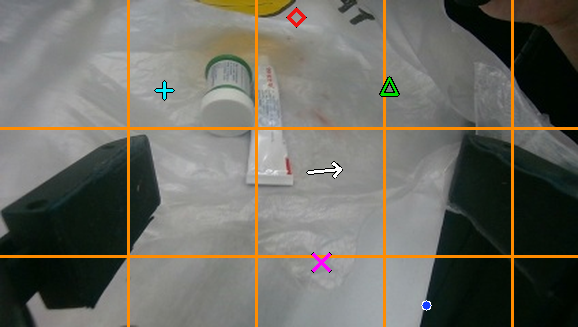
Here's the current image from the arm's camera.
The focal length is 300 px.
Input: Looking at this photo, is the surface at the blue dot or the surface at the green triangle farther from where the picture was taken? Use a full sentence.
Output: Between the surface at the green triangle and the surface at the blue dot, the one that lies farther from the camera is the surface at the green triangle.
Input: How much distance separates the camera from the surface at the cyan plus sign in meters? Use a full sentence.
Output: Measured from the camera, the surface at the cyan plus sign is 0.256m away.
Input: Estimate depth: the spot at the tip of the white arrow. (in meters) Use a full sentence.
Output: As far as I can tell, the spot at the tip of the white arrow is 0.234m from the camera.
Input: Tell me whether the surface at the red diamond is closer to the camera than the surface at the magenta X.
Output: No.
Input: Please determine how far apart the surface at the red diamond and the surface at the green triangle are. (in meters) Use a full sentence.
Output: In the real scene, the surface at the red diamond and the surface at the green triangle are separated by 0.140m, point to point.
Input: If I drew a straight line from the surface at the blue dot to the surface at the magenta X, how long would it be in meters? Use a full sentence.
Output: Taking depth into account, the surface at the blue dot and the surface at the magenta X are 0.069m apart.
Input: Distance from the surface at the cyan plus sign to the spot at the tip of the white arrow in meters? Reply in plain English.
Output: Straight-line distance, the spot at the tip of the white arrow to the surface at the cyan plus sign: 0.165m.
